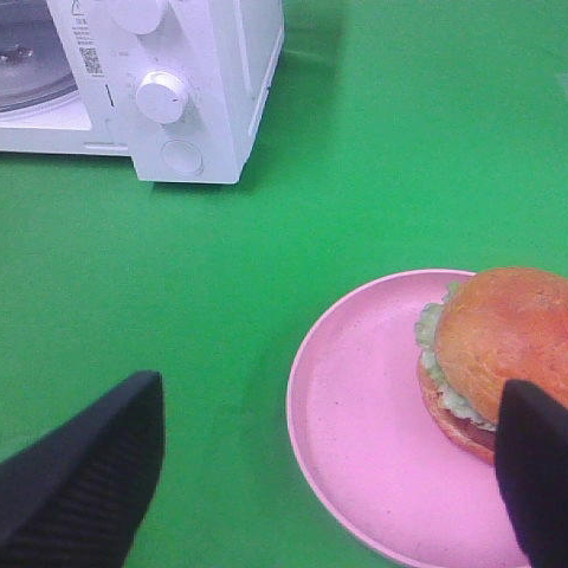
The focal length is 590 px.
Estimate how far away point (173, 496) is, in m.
0.361
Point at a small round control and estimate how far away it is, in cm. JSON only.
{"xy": [161, 94], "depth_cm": 44.5}
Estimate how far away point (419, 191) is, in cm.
53.8
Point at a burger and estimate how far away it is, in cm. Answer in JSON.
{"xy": [505, 324], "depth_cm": 31.1}
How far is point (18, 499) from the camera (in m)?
0.071
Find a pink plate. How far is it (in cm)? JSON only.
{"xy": [411, 494], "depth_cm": 35.2}
